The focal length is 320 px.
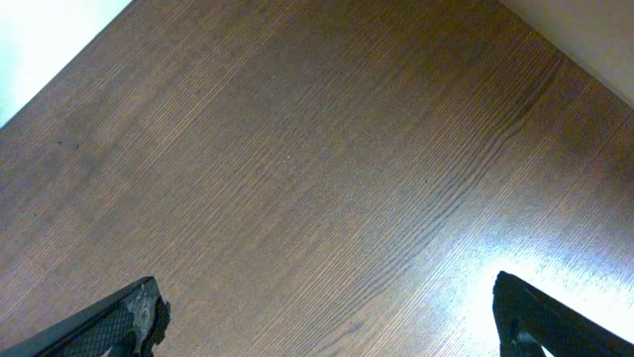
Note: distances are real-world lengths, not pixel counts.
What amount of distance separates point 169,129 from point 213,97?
0.06 metres

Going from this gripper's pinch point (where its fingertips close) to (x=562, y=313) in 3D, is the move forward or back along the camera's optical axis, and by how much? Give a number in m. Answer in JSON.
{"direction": "back", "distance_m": 0.026}

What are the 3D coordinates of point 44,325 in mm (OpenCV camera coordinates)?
(-270, 148, 319)

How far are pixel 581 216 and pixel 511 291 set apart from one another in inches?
13.78

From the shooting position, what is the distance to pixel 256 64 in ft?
1.16

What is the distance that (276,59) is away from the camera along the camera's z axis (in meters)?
0.36

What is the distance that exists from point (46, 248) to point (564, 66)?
59.3 cm

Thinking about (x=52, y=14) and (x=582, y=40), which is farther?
(x=582, y=40)

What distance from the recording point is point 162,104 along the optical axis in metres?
0.35

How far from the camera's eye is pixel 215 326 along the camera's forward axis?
0.32m

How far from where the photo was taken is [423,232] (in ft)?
1.10

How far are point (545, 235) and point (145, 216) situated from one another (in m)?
0.42

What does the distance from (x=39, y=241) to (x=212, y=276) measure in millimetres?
184

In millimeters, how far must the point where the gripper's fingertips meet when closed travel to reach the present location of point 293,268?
242

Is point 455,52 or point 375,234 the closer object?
point 375,234

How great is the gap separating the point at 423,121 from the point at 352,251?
0.16 meters

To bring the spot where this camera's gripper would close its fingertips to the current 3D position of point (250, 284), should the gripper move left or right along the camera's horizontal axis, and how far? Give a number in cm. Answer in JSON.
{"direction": "left", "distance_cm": 6.5}

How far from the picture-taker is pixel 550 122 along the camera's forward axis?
0.35m

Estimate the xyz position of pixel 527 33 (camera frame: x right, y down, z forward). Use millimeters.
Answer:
(244, -164, 363)

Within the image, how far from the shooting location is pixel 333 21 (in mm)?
362

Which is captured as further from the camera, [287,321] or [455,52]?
[455,52]

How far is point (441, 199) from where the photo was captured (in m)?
0.34

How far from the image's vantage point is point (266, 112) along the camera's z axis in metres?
0.35

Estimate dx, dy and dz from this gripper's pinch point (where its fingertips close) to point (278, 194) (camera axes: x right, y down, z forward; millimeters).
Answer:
(-37, -16, 243)

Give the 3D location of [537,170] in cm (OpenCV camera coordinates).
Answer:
(24.1, -0.8, 34.4)
